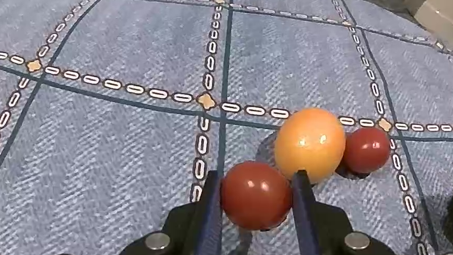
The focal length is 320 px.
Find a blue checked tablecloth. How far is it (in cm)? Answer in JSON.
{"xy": [78, 77], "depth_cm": 19.1}
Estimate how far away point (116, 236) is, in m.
0.13
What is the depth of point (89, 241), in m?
0.12
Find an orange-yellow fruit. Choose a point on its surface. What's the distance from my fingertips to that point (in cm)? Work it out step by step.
Where the fingertips would meet: at (256, 181), depth ≈ 13.1 cm
Orange-yellow fruit: at (309, 142), depth ≈ 16.0 cm
Forward = object depth - fingertip depth = 16.0 - 13.1 = 2.9 cm
Right of the fingertips ≈ 2.6 cm
Down from the fingertips ≈ -1.2 cm
Distance = √(forward² + right² + down²) = √(2.9² + 2.6² + (-1.2)²) = 4.1 cm
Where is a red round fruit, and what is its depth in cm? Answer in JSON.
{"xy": [255, 197], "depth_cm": 11.1}
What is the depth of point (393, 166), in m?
0.20
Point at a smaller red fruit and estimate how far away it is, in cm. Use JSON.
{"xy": [366, 149], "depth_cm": 17.6}
